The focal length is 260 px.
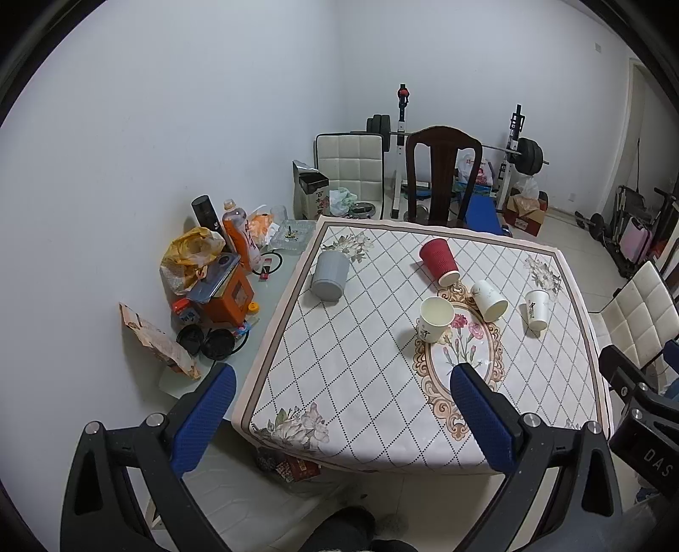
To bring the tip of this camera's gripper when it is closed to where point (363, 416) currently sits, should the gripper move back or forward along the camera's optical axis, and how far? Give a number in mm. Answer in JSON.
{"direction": "forward", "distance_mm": 320}

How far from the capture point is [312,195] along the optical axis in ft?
3.957

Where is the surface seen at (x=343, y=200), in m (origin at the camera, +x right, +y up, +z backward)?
(0.013, 0.484, -1.387)

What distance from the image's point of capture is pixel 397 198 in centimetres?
225.7

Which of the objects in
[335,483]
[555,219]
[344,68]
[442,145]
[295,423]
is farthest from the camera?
[555,219]

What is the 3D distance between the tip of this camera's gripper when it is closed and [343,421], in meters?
0.383

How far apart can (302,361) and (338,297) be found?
0.177 meters

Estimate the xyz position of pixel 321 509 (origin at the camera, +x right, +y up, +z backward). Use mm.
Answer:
(-61, -653, -561)

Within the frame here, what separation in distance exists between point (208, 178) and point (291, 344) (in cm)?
53.1

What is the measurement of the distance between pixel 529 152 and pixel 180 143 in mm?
2265

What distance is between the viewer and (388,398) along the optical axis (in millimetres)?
472

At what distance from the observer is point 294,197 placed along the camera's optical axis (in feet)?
4.147

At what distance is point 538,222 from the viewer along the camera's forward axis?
1.793m

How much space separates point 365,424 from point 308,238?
56.9 centimetres

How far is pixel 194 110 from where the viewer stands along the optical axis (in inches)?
19.81

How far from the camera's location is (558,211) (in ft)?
6.779

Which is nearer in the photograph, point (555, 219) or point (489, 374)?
point (489, 374)

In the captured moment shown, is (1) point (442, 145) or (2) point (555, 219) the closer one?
(1) point (442, 145)

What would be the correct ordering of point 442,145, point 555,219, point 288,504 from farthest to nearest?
point 555,219 → point 442,145 → point 288,504

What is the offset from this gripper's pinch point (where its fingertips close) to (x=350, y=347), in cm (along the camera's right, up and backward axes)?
(1.9, -9.3, -42.5)

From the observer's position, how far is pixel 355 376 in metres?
0.510

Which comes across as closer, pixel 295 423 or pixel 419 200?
pixel 295 423

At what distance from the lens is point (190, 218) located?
60.9cm

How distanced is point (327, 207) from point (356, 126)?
52.17 inches

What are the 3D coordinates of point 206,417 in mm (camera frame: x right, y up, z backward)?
(-52, -50, -82)

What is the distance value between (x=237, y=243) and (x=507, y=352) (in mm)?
739

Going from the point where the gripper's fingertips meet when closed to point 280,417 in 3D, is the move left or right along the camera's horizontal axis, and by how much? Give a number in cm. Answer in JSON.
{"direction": "left", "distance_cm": 12.0}
